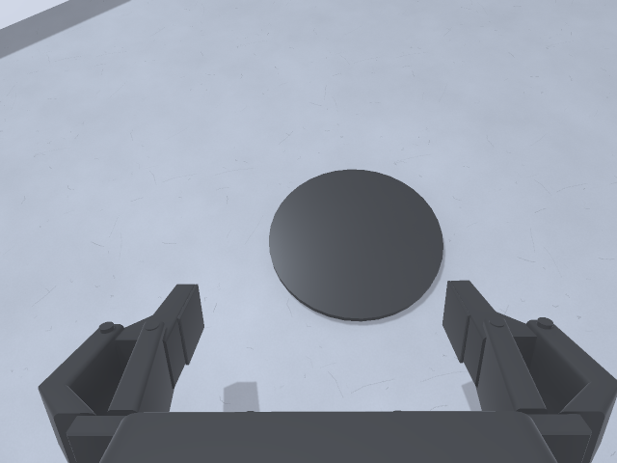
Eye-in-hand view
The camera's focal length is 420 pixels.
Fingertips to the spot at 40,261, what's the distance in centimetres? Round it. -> 17
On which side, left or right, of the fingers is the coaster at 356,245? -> right
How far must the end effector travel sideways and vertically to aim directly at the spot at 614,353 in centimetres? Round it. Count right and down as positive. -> [14, 3]
